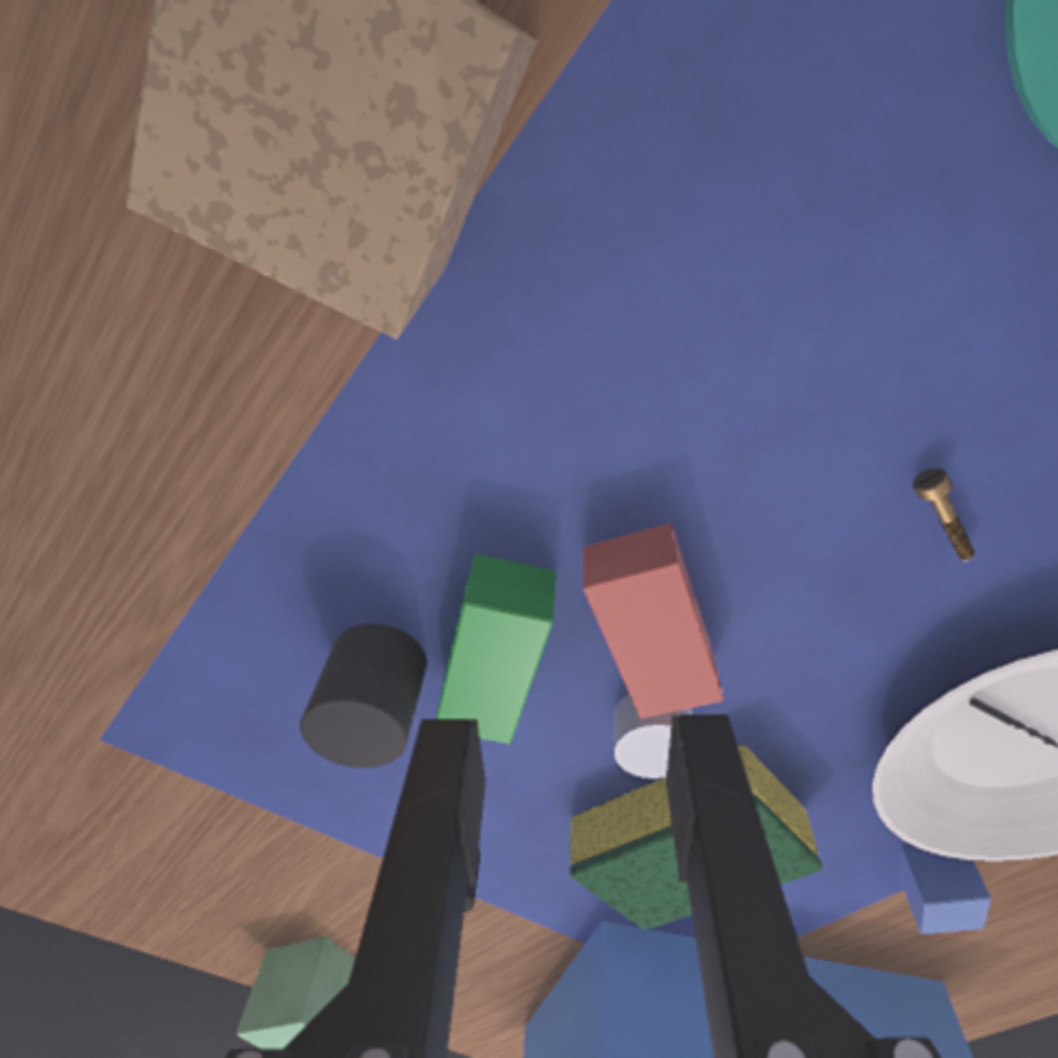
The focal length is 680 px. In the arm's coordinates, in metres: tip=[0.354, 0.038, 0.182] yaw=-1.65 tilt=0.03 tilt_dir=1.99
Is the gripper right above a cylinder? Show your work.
Cylinder: pixel (364, 697)
Spot straight below the gripper: (579, 454)
Gap right in the picture ≈ -0.078 m
Gap up in the picture ≈ -0.079 m
Picture right, in the arm's axes = (cos(yaw), sin(yaw)) = (cos(-1.65), sin(-1.65)) = (-0.079, -0.997)
Picture up, in the arm's axes = (-sin(yaw), cos(yaw)) = (0.997, -0.079)
Move = gap right * picture right + gap up * picture up = -0.078 * (-0.079, -0.997) + (-0.079) * (0.997, -0.079) = (-0.073, 0.084) m
Target = tip + move = (0.354, 0.038) + (-0.073, 0.084) = (0.281, 0.122) m
Length of the move = sqrt((-0.073)^2 + 0.084^2) = 0.111 m
Lined up (within 0.02 m)? 0.111 >= 0.02, so no
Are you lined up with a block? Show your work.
Block: pixel (651, 620)
Spot straight below the gripper: (579, 454)
Gap right in the picture ≈ 0.026 m
Gap up in the picture ≈ -0.054 m
Picture right, in the arm's axes = (cos(yaw), sin(yaw)) = (cos(-1.65), sin(-1.65)) = (-0.079, -0.997)
Picture up, in the arm's axes = (-sin(yaw), cos(yaw)) = (0.997, -0.079)
Move = gap right * picture right + gap up * picture up = 0.026 * (-0.079, -0.997) + (-0.054) * (0.997, -0.079) = (-0.056, -0.022) m
Target = tip + move = (0.354, 0.038) + (-0.056, -0.022) = (0.298, 0.016) m
Length of the move = sqrt((-0.056)^2 + (-0.022)^2) = 0.060 m
Lined up (within 0.02 m)? 0.060 >= 0.02, so no
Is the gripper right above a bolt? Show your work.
Bolt: pixel (944, 510)
Spot straight below the gripper: (579, 454)
Gap right in the picture ≈ 0.127 m
Gap up in the picture ≈ -0.018 m
Picture right, in the arm's axes = (cos(yaw), sin(yaw)) = (cos(-1.65), sin(-1.65)) = (-0.079, -0.997)
Picture up, in the arm's axes = (-sin(yaw), cos(yaw)) = (0.997, -0.079)
Move = gap right * picture right + gap up * picture up = 0.127 * (-0.079, -0.997) + (-0.018) * (0.997, -0.079) = (-0.028, -0.125) m
Target = tip + move = (0.354, 0.038) + (-0.028, -0.125) = (0.326, -0.087) m
Length of the move = sqrt((-0.028)^2 + (-0.125)^2) = 0.128 m
Lined up (within 0.02 m)? 0.128 >= 0.02, so no
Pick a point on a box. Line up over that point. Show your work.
Box: pixel (325, 137)
Spot straight below the gripper: (579, 454)
Gap right in the picture ≈ -0.046 m
Gap up in the picture ≈ 0.100 m
Picture right, in the arm's axes = (cos(yaw), sin(yaw)) = (cos(-1.65), sin(-1.65)) = (-0.079, -0.997)
Picture up, in the arm's axes = (-sin(yaw), cos(yaw)) = (0.997, -0.079)
Move = gap right * picture right + gap up * picture up = -0.046 * (-0.079, -0.997) + 0.100 * (0.997, -0.079) = (0.103, 0.038) m
Target = tip + move = (0.354, 0.038) + (0.103, 0.038) = (0.457, 0.076) m
Length of the move = sqrt(0.103^2 + 0.038^2) = 0.110 m
Already lined up (within 0.02 m)? 0.110 >= 0.02, so no
